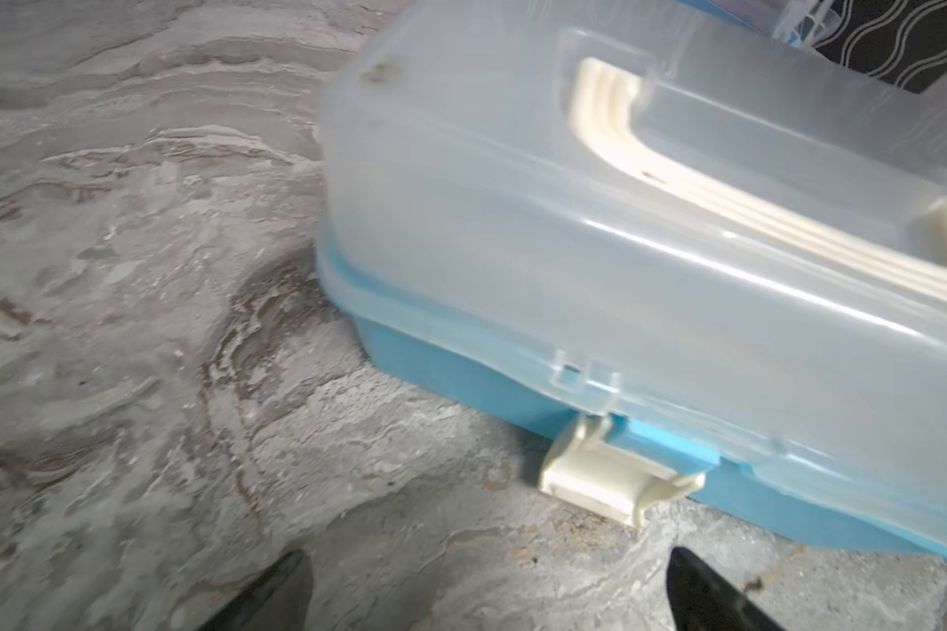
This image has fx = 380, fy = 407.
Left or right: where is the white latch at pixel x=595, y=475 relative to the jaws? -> Right.
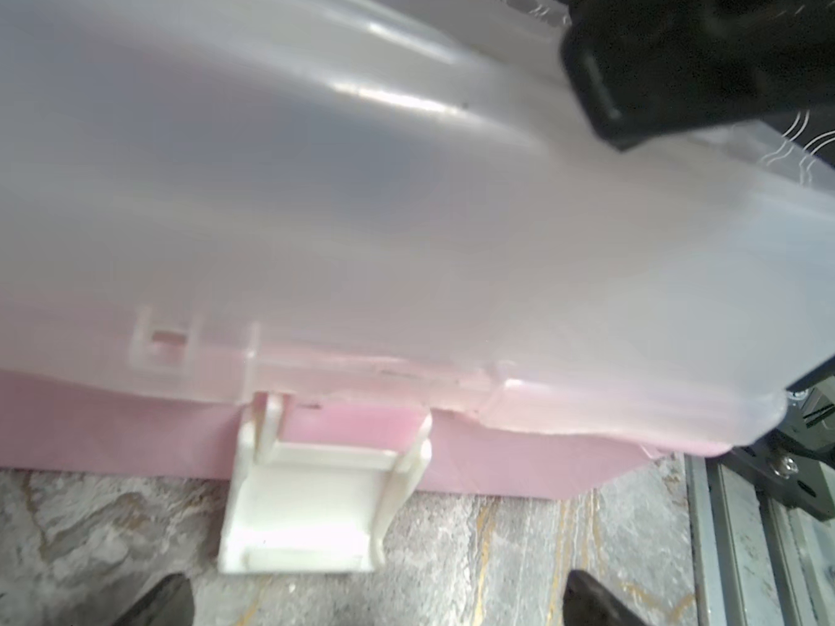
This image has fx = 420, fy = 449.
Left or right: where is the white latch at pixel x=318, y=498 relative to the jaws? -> Left.
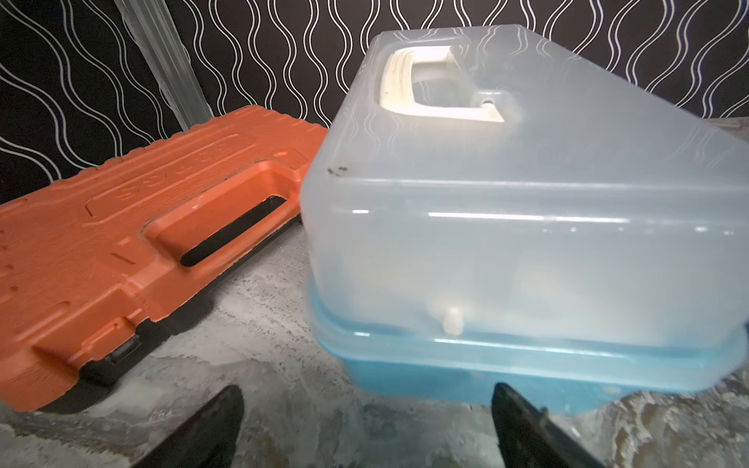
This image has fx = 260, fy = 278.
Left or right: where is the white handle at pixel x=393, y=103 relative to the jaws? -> Right.
